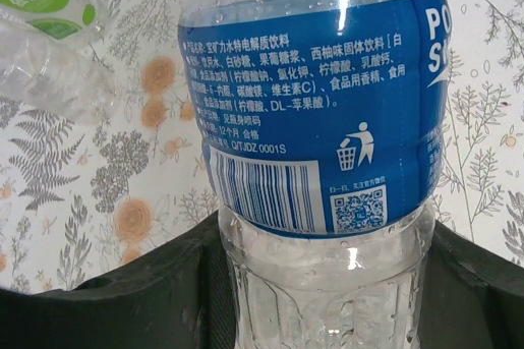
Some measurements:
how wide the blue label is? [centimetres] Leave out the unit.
5.2
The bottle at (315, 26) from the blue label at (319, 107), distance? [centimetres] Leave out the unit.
1.4
